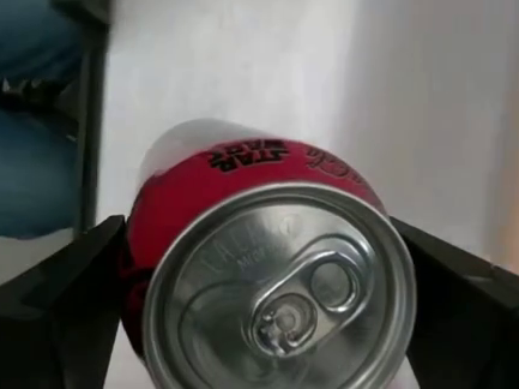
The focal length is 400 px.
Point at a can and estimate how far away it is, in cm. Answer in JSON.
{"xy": [267, 268], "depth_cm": 7.5}
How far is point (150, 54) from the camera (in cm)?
30.4
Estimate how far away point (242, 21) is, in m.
0.30
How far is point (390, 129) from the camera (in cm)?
30.0
